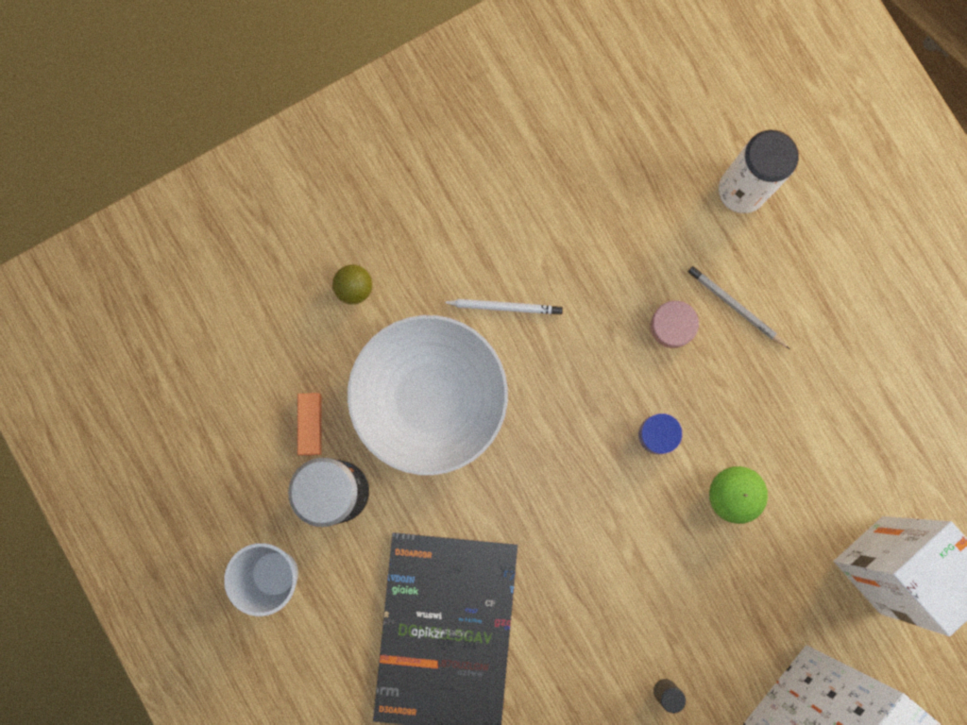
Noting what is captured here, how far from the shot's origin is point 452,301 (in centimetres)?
121.6

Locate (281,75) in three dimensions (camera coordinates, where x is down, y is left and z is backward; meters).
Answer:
(-0.553, 0.388, -2.177)

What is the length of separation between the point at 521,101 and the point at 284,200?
0.282m

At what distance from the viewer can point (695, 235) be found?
122.9cm

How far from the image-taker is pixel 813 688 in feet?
3.530

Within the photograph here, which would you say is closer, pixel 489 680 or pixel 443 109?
pixel 489 680

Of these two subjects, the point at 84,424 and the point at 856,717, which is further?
the point at 84,424

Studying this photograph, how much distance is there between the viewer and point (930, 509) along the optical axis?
1196 millimetres

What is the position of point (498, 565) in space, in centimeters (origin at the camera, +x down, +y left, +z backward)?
(21.2, -1.5, -118.1)

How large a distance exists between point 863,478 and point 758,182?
0.339 m

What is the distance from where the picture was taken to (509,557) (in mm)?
1181

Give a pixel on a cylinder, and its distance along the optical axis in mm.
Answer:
[674,324], 1197 mm

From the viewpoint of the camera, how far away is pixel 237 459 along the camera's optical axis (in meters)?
1.205

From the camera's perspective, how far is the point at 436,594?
3.864ft

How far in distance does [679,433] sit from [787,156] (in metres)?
0.299

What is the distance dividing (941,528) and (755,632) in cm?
24.6

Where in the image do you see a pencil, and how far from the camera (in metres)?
(736, 306), 1.212 metres

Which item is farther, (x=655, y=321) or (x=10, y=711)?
(x=10, y=711)

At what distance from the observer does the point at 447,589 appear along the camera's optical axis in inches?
46.39
